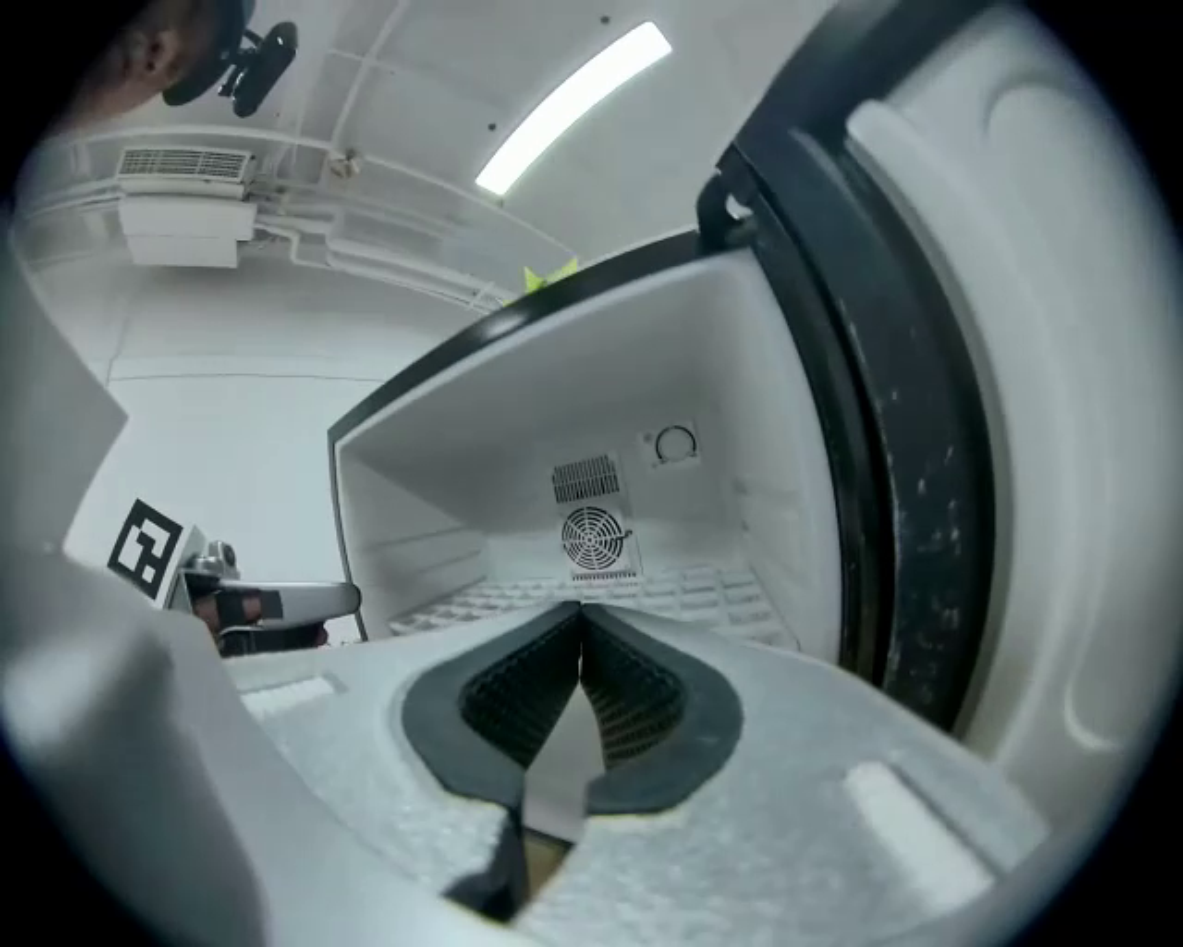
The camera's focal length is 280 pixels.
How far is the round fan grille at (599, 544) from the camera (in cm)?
36.1
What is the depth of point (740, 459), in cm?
21.5
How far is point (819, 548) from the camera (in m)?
0.093
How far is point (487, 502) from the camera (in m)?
0.413
